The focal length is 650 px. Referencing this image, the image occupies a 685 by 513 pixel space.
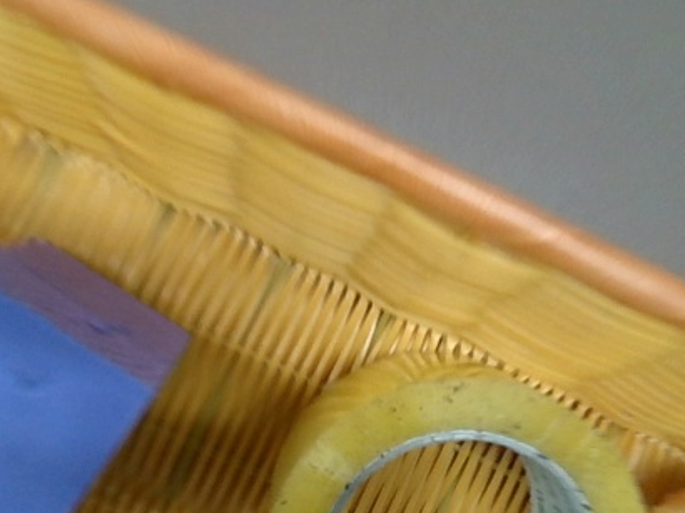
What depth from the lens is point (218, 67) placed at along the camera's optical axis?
0.12 meters

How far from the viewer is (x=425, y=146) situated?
0.20 meters

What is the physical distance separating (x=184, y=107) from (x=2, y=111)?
0.312ft

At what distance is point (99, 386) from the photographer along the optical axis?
6.35 inches

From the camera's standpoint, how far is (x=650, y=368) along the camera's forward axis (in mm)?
152

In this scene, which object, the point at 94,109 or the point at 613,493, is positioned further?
the point at 613,493

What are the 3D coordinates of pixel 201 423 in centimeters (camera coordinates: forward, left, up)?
(21.3, 4.8, -5.7)

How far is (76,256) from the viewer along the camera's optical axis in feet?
0.69

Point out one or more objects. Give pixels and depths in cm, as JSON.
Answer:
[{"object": "purple cube", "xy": [5, 388], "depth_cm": 15.7}, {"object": "tape", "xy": [306, 488], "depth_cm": 17.3}]

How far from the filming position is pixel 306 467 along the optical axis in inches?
6.79

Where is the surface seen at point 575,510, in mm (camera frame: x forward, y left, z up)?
(183, -67, -73)

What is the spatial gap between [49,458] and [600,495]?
0.15 metres

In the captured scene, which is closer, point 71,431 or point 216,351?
point 71,431

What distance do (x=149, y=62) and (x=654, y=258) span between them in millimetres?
158

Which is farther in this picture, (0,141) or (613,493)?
(0,141)

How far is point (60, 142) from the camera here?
0.668 ft

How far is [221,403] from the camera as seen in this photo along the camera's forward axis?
0.701 feet

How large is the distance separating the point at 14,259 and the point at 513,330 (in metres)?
0.14
